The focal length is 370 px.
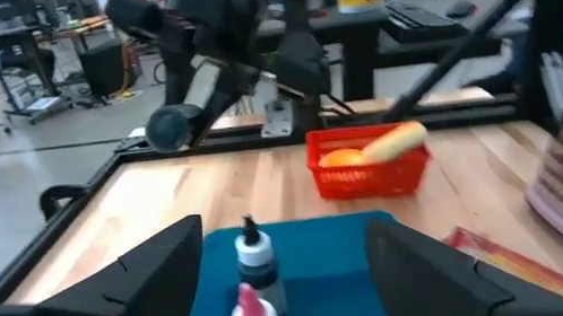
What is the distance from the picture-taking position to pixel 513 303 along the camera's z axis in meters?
0.062

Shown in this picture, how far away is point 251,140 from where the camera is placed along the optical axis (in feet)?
2.170

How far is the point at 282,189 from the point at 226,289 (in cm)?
19.7

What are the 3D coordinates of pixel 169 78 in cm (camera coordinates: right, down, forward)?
(-9.6, -6.8, 30.6)

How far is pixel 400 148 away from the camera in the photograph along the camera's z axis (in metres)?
0.444

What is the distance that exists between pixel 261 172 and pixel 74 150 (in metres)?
2.931

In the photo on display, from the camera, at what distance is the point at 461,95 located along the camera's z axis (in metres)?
0.737

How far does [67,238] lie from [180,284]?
50.0 cm

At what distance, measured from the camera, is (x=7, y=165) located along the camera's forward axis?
287.5cm

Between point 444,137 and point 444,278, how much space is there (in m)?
0.592

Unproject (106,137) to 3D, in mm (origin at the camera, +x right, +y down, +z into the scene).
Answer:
(-1555, -187, 3143)

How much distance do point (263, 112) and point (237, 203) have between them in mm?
310

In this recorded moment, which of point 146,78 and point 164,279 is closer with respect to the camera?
point 164,279

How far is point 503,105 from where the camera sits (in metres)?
0.649

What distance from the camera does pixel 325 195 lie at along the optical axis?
494 millimetres

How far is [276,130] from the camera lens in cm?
67.6

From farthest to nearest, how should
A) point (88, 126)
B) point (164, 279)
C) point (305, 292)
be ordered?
point (88, 126) → point (305, 292) → point (164, 279)

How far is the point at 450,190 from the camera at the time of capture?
1.589 feet

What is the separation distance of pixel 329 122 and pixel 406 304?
0.604m

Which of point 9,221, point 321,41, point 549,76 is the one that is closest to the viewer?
point 549,76

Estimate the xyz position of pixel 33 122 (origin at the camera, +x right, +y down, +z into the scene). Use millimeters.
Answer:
(-2704, -390, 3773)

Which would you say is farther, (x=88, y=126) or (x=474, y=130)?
(x=88, y=126)

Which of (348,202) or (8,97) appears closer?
(348,202)
